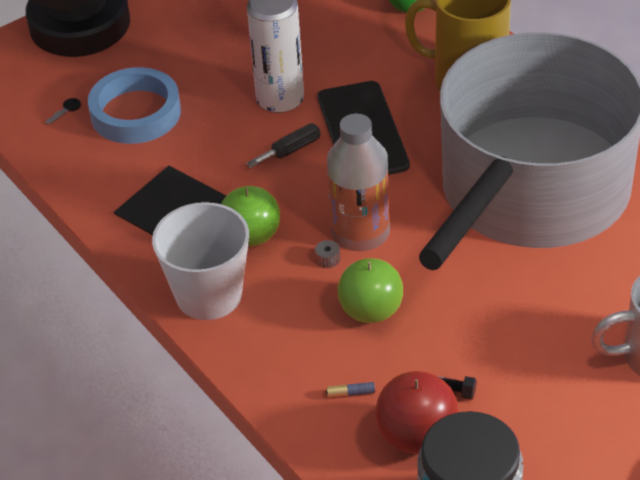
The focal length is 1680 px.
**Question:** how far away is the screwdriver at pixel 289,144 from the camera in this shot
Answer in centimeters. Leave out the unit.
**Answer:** 177

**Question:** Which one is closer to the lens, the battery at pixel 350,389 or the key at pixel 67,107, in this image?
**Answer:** battery

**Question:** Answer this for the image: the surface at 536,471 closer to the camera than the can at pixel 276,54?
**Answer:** yep

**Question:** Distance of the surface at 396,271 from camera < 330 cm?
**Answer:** yep

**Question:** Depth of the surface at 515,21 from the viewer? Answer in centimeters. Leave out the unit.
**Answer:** 300

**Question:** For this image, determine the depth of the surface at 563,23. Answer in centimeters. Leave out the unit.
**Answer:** 299

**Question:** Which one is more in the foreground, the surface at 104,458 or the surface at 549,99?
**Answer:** surface at 549,99

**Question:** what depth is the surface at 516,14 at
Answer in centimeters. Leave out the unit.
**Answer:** 301

